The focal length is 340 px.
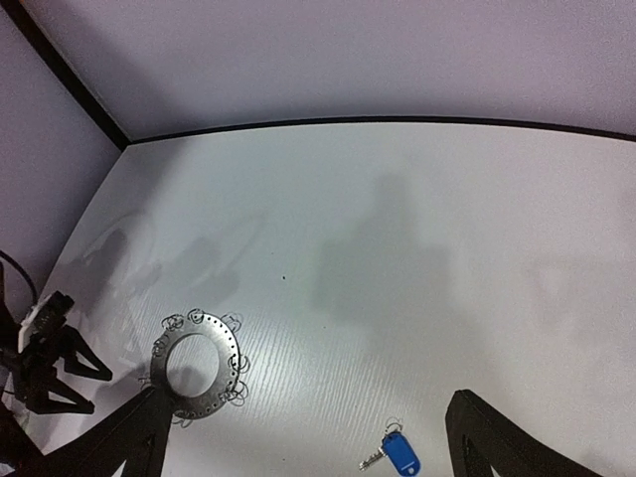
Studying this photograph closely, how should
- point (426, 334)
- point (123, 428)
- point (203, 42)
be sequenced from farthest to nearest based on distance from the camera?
point (203, 42) → point (426, 334) → point (123, 428)

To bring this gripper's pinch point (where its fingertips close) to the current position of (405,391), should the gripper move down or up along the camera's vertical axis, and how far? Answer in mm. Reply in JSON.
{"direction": "down", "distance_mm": 98}

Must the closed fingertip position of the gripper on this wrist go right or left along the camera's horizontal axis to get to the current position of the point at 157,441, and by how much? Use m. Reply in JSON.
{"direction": "left", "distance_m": 0.046}

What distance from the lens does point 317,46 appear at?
1.536 ft

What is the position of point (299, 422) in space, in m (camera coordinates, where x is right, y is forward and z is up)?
(-0.010, 0.319, -0.191)

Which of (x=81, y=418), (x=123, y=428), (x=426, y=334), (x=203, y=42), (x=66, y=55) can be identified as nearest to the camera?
(x=123, y=428)

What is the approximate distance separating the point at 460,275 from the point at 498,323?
0.227 ft

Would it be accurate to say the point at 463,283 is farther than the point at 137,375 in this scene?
No

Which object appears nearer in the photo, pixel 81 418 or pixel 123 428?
pixel 123 428

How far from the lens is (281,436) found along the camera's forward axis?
1.034 ft

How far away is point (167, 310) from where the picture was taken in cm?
45.2

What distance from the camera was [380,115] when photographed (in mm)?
553

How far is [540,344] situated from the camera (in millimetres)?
281

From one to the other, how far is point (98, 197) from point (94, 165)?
5.24 inches

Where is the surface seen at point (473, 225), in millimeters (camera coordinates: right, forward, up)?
(198, 378, 17)

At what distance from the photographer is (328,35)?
0.445 m

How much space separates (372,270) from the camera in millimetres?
390

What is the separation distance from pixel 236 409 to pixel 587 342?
392 millimetres

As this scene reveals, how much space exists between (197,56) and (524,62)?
543 mm

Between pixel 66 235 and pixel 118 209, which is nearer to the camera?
pixel 118 209

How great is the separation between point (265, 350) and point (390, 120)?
41.1 centimetres

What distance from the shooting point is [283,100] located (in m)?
0.588

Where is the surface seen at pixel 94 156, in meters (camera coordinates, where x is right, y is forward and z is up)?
(-0.572, 0.766, 0.220)

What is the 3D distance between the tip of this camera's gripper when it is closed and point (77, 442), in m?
0.066

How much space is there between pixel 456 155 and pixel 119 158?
78.3 centimetres

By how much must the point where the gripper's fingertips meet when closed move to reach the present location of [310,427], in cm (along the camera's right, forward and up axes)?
(0.1, 21.9, -14.1)

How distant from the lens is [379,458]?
0.275m
